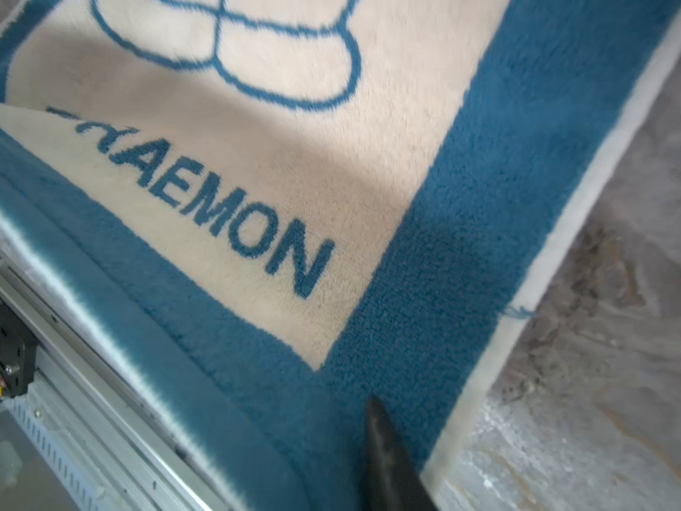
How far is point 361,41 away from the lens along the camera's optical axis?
4.54 inches

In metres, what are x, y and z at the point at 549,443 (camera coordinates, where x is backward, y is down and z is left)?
(-0.116, 0.069, -0.082)

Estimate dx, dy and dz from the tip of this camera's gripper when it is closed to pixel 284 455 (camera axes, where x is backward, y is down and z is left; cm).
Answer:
(2.6, -0.4, 1.0)

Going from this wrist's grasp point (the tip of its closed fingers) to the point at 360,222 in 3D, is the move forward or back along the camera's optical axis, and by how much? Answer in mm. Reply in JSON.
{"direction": "forward", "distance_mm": 27}

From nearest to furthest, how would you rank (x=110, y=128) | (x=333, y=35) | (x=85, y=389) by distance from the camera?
1. (x=333, y=35)
2. (x=110, y=128)
3. (x=85, y=389)

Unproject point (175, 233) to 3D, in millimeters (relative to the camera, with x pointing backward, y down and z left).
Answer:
(-130, -9, 77)

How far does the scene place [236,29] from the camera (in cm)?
13.6

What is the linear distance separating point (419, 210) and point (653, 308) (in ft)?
0.272

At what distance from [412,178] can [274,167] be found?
0.063m

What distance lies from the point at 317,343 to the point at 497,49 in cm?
12.2

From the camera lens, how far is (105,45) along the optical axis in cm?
16.7

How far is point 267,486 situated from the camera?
61 mm

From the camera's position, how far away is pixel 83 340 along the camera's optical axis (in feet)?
0.888

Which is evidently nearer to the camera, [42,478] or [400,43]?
[400,43]

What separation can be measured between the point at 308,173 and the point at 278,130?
0.025m

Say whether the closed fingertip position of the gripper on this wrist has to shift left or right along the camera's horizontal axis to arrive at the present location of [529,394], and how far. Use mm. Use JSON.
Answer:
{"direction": "right", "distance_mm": 79}

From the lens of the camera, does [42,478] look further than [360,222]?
Yes

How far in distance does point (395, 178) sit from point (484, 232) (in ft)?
0.128

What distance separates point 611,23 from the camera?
9.2 cm

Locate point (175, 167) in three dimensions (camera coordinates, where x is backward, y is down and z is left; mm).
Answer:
(-138, -41, 82)

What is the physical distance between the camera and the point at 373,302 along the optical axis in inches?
4.67

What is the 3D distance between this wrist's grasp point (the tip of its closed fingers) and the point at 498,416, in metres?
0.076

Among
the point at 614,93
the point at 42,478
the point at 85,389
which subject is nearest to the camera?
the point at 614,93

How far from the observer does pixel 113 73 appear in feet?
0.543

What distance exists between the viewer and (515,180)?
0.103 m

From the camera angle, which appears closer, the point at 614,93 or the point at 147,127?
the point at 614,93

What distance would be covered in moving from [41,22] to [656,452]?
1.249 ft
